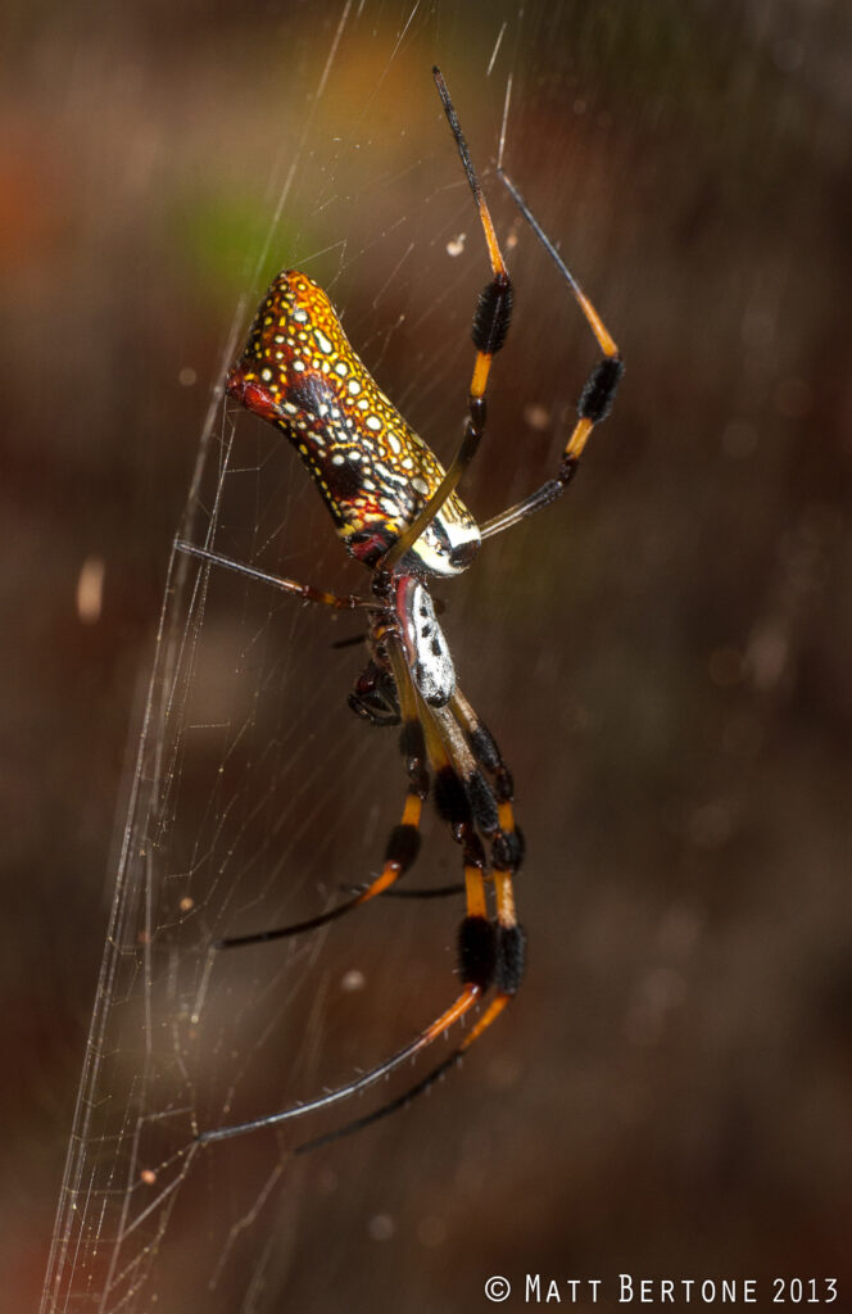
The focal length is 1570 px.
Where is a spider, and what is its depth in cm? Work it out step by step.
Location: (400, 605)
Edge pixels: (431, 1078), (439, 76)
Apparent size = sqrt((439 - 431)^2 + (1078 - 76)^2) = 1002 px
Actual size: about 6.5 cm
Depth = focal length * actual size / apparent size = 1570 * 6.5 / 1002 = 10.2 cm
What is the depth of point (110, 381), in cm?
14.1
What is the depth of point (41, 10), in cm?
12.1
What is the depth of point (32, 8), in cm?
12.1
